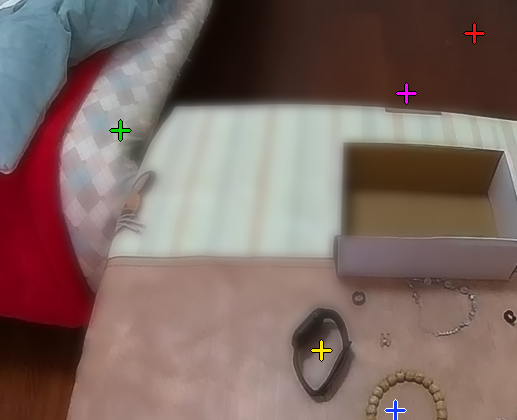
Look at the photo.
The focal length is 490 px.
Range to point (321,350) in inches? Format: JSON {"value_in": 16.8}
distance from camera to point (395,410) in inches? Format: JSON {"value_in": 15.0}
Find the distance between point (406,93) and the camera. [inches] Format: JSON {"value_in": 52.5}
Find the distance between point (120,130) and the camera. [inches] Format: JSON {"value_in": 26.1}
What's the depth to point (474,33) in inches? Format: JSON {"value_in": 60.7}
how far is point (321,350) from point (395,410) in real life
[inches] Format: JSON {"value_in": 3.4}
